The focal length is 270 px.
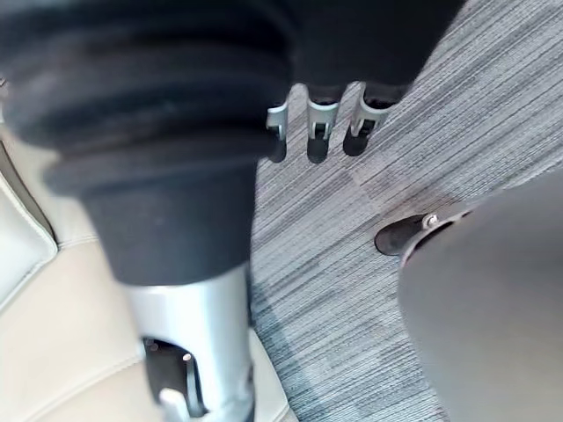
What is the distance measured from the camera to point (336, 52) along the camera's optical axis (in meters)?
0.06

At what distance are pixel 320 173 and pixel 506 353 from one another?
0.53 metres

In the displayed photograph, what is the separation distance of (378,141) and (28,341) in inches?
28.52

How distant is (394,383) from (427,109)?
0.57 metres

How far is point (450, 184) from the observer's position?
52.7 cm

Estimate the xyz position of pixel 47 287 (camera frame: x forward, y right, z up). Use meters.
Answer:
(0.385, -0.332, -0.097)

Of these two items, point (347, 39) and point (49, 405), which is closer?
point (347, 39)

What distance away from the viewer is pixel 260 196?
701 millimetres

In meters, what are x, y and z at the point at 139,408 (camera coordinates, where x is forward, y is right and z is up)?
(0.327, -0.167, -0.234)

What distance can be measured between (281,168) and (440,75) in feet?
1.30

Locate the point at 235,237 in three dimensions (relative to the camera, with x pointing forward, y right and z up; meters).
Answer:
(0.056, -0.008, -0.004)

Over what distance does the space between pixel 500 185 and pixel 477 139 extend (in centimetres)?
10.2

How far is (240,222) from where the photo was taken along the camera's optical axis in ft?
0.18

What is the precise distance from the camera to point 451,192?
1.723 ft

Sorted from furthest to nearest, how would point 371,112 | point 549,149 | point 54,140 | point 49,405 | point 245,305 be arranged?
point 549,149, point 49,405, point 371,112, point 245,305, point 54,140

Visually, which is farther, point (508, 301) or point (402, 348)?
point (402, 348)

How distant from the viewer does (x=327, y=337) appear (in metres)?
0.59

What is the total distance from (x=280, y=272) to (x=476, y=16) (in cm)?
70.4

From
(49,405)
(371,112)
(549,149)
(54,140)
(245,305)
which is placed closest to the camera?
(54,140)

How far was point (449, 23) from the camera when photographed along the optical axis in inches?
2.51

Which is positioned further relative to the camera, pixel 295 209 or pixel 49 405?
pixel 295 209

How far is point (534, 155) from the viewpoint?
18.89 inches

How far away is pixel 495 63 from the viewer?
52.2cm
